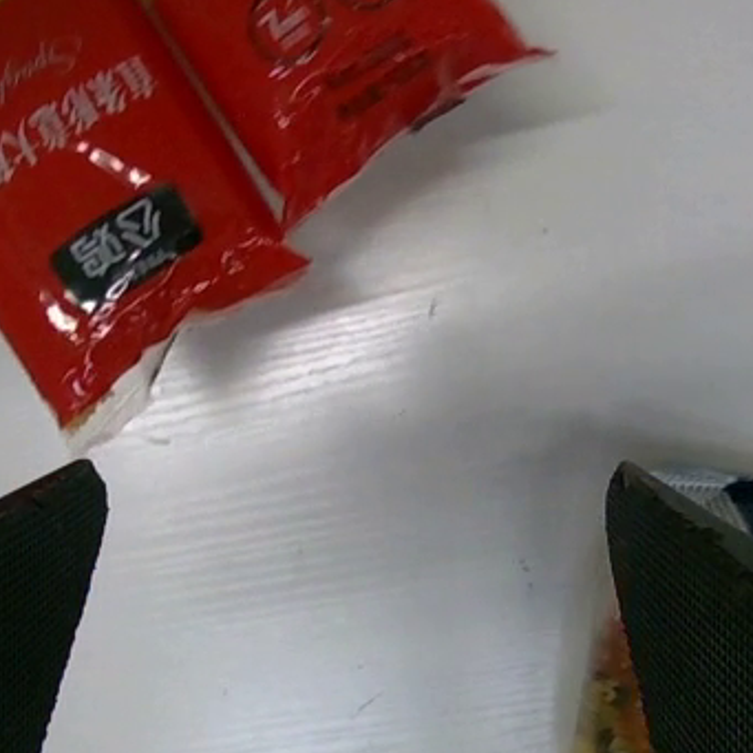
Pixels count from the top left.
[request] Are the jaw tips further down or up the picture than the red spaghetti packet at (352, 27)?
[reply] down
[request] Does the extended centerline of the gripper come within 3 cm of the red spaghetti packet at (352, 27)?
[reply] yes
